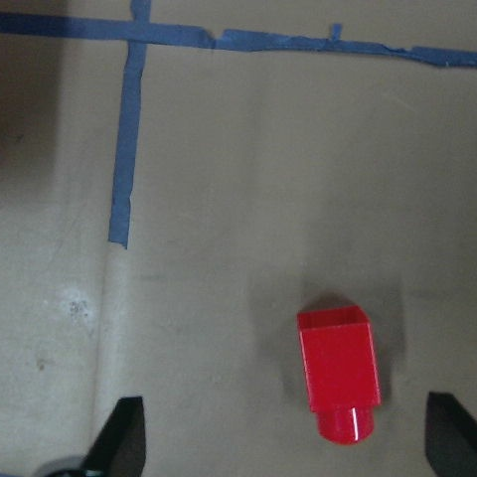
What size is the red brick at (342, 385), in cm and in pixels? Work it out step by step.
Real size ≈ 5.9 cm
Edges: (332, 309), (350, 442)
Size in pixels = √((350 - 332)² + (442 - 309)²) = 134 px
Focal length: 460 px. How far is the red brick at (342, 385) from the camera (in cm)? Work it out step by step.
Distance from the camera = focal length × real size / size in pixels = 460 × 5.9 / 134 = 20.3 cm
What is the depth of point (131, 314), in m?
0.236
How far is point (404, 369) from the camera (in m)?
0.228
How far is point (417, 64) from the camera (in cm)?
21.7
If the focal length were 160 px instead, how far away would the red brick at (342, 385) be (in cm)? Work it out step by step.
Distance from the camera = focal length × real size / size in pixels = 160 × 5.9 / 134 = 7.0 cm
